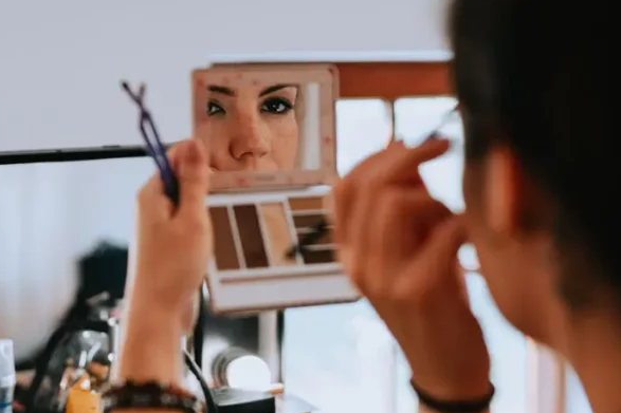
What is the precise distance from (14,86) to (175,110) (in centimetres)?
22

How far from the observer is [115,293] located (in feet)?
4.07

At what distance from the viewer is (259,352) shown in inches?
49.3

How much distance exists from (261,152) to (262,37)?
0.79m

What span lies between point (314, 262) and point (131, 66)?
0.82m

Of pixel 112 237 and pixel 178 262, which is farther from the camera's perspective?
pixel 112 237

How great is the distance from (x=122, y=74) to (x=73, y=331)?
1.29ft

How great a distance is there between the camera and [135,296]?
1.87ft

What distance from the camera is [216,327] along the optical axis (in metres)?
1.23

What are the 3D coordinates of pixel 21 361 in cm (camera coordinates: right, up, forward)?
(-35, -19, 118)

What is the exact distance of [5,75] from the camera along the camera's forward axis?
1.35 metres

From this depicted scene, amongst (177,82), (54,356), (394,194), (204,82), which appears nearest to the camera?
(394,194)

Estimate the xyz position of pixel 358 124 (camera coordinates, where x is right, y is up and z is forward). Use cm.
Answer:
(8, 13, 161)

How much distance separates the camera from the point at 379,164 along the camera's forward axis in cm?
57

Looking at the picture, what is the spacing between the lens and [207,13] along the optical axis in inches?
56.9

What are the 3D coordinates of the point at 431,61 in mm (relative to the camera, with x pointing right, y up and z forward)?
(198, 237, 1647)

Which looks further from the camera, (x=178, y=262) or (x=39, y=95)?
(x=39, y=95)

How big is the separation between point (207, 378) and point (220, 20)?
1.78 feet

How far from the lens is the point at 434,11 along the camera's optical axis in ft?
1.62

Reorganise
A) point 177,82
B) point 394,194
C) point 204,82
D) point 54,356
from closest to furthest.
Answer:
1. point 394,194
2. point 204,82
3. point 54,356
4. point 177,82

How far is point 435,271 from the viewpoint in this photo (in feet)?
1.75

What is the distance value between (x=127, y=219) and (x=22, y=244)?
132 millimetres

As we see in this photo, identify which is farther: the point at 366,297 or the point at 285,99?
the point at 285,99
